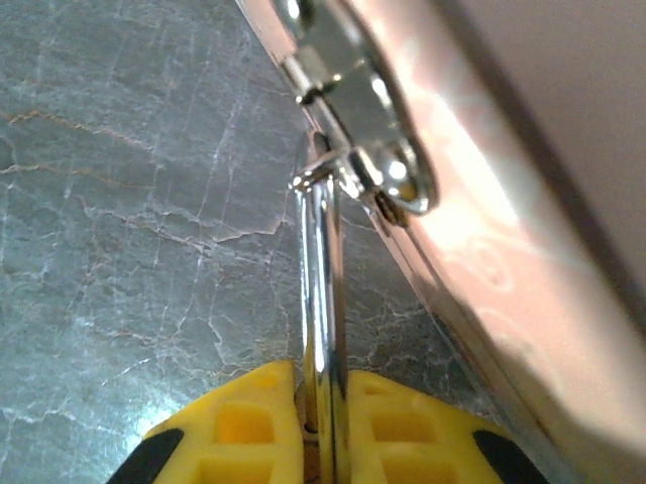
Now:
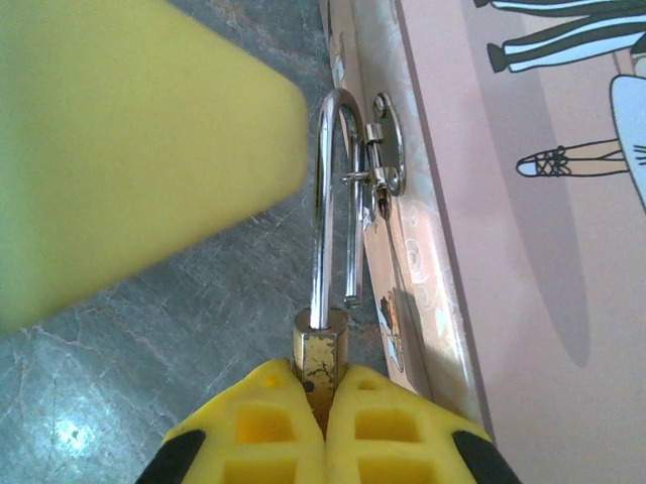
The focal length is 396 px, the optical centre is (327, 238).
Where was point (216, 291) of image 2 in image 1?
[177, 29]
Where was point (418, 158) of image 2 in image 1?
moved
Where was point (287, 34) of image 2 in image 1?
out of view
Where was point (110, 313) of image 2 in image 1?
[44, 112]
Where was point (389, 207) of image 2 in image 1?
moved
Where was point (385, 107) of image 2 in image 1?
moved
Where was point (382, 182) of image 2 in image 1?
moved
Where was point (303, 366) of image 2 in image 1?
moved
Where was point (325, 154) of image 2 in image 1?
moved
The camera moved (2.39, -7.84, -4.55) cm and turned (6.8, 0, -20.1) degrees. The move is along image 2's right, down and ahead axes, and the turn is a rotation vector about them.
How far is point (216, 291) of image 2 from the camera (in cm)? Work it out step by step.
Same point in image 1: (177, 29)
Lens distortion: small
With the camera's turn undone = (177, 29) rotated by (-6.8, 0, 20.1) degrees = (254, 49)
Shift in y = 49 - 291 = -242 px
Pixels from centre = 49 - 238 = -189 px
Depth = (focal length * move down - pixels from centre * move ahead) / shift = (396 * (-7.84) - (-189) * (-4.55)) / (-242) = (-3104.64 - 859.95) / (-242) = -3964.59 / (-242) = 16.4 cm
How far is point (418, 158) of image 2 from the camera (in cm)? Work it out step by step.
Same point in image 1: it moved, so can't triangulate
Depth: about 7.5 cm
